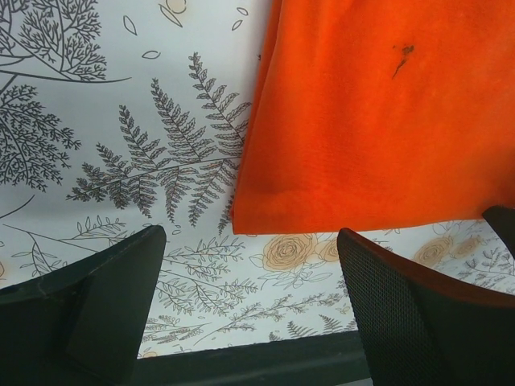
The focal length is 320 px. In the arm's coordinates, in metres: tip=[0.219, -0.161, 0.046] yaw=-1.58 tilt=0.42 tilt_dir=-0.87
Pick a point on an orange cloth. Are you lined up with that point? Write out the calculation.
Orange cloth: pixel (381, 129)
Going straight down, the gripper lands at: (233, 204)
Error right in the picture ~ 0.079 m
Error up in the picture ~ 0.035 m
Picture right, in the arm's axes = (cos(yaw), sin(yaw)) = (cos(-1.58), sin(-1.58)) = (-0.009, -1.000)
Picture up, in the arm's axes = (-sin(yaw), cos(yaw)) = (1.000, -0.009)
Move = error right * picture right + error up * picture up = 0.079 * (-0.009, -1.000) + 0.035 * (1.000, -0.009) = (0.034, -0.079) m
Goal = tip + move = (0.219, -0.161) + (0.034, -0.079) = (0.253, -0.240) m
Length of the move = sqrt(0.034**2 + (-0.079)**2) = 0.086 m
Lined up (within 0.02 m)? 0.086 >= 0.02, so no
